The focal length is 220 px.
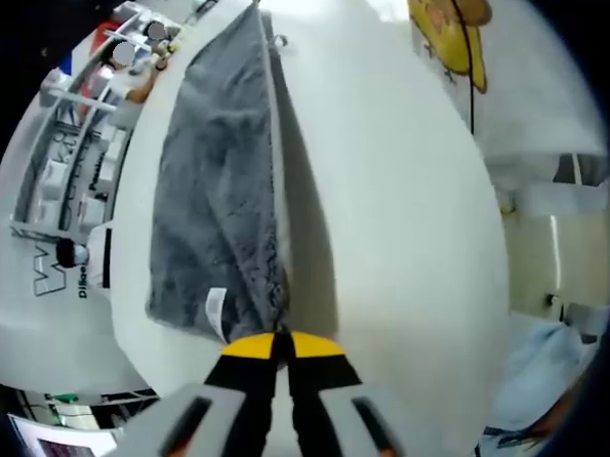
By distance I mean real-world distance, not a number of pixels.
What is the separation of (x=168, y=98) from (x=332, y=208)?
73.6cm

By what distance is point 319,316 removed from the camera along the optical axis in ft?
0.497

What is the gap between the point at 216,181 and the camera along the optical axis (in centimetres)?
21.4

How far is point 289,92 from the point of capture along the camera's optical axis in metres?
0.207

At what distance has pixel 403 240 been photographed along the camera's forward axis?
0.428 feet

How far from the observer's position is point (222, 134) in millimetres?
224

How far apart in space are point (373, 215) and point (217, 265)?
149mm

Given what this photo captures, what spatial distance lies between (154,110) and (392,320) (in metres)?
1.022

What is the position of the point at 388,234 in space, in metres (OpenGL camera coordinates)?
(0.055, -0.003, -0.137)

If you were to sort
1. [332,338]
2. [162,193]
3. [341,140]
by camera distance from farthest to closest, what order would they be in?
[162,193]
[341,140]
[332,338]

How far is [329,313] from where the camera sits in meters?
0.148

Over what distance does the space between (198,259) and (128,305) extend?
49.0 cm

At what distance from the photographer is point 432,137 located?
4.99 inches

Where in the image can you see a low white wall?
(41, 306)

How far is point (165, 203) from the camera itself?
10.91 inches

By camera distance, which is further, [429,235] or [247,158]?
[247,158]

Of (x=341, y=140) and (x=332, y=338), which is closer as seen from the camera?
(x=332, y=338)

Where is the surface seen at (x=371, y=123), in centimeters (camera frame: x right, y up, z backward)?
(5.5, 8.5, -15.3)
